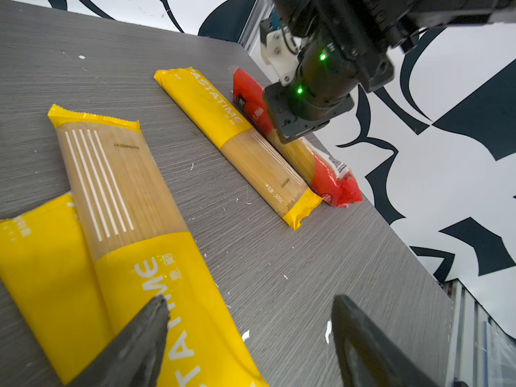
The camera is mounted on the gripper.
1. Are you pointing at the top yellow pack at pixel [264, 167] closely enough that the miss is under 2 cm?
no
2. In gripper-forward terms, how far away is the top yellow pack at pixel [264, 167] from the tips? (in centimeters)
approx. 24.9 cm
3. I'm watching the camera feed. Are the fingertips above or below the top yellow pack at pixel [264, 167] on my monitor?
below
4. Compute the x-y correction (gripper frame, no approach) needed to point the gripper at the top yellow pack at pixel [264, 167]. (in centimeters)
right by 2.8 cm, down by 5.4 cm
